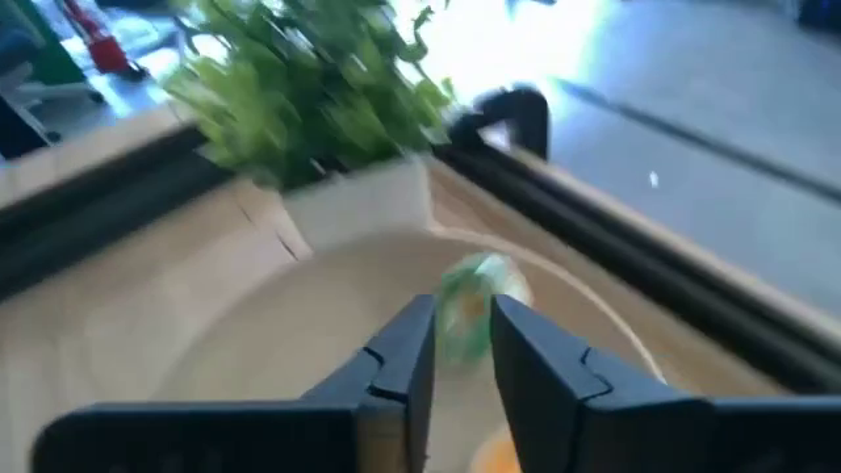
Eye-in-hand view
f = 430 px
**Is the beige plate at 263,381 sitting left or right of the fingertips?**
Left.

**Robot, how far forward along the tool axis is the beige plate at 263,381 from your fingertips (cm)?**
4 cm.

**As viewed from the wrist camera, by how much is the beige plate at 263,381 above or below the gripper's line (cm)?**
Down by 6 cm.

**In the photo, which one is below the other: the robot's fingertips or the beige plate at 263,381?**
The beige plate at 263,381.

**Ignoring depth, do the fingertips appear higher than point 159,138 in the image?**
No.

